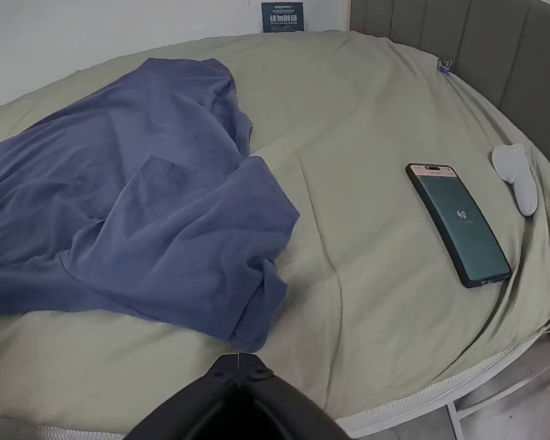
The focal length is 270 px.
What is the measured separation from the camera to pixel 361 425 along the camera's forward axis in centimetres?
16.9

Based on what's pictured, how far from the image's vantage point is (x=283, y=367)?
0.169m

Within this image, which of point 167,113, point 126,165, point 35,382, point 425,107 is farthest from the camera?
point 425,107

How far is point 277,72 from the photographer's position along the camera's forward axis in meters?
0.506

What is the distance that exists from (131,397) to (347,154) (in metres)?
0.332

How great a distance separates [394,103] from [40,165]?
593 mm

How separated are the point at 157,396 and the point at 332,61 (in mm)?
670

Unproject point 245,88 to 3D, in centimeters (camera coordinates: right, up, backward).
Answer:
(-4.7, 23.6, -44.9)

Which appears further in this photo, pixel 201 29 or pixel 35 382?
pixel 201 29

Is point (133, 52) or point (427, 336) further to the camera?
point (133, 52)

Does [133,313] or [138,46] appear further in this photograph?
[138,46]

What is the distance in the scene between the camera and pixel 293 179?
290 millimetres

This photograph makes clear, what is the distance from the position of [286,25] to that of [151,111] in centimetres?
93.6

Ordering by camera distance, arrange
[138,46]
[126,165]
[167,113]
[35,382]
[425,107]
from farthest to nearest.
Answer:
[138,46] > [425,107] > [167,113] > [126,165] > [35,382]

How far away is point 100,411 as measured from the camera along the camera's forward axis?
0.435 feet

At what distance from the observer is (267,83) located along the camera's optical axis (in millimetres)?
464

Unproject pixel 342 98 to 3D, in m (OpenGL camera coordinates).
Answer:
(0.117, 0.203, -0.421)

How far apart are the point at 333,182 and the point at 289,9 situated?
41.75 inches

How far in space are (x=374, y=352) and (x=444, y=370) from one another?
0.074 metres

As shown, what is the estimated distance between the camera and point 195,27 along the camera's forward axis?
896 millimetres

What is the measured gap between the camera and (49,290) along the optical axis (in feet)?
0.581

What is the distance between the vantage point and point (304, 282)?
211mm

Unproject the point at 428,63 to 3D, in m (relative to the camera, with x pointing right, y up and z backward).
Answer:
(0.382, 0.381, -0.530)
